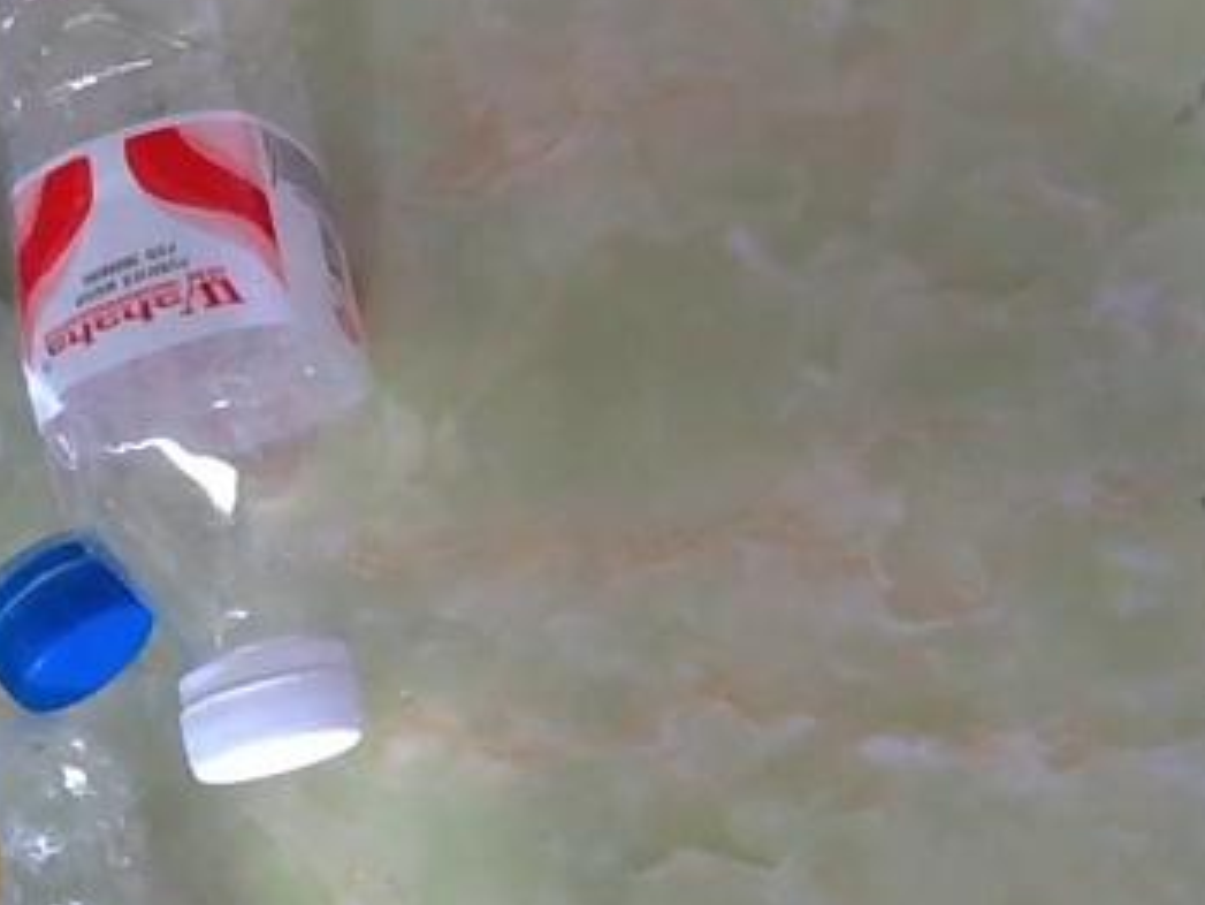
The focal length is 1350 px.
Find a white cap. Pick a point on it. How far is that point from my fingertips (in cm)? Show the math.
Where the fingertips would meet: at (656, 805), depth ~ 9.3 cm
White cap: at (271, 709), depth ~ 23.7 cm
Ahead = object depth - fingertip depth = 23.7 - 9.3 = 14.4 cm
Right of the fingertips ~ -6.5 cm
Down from the fingertips ~ 4.0 cm
Straight-line distance = sqrt(ahead**2 + right**2 + down**2) = sqrt(14.4**2 + (-6.5)**2 + 4.0**2) = 16.3 cm
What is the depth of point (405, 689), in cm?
28.0
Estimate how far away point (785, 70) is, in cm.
31.1
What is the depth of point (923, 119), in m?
0.301
